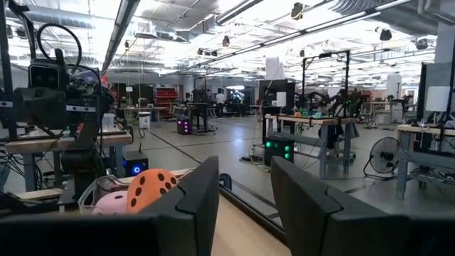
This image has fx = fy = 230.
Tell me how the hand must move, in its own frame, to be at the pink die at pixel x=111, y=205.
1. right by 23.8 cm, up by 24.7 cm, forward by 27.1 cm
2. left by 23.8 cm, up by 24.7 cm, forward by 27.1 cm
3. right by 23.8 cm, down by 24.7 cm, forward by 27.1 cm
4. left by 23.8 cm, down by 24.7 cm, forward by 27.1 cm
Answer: 4
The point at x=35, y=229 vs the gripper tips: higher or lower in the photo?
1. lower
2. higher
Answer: 1
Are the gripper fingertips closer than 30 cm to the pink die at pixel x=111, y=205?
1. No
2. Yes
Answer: 1
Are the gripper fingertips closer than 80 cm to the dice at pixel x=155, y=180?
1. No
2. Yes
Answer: 2
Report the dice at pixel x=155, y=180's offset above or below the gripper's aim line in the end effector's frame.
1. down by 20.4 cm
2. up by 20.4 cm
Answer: 1
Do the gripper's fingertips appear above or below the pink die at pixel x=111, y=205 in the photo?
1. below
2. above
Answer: 2
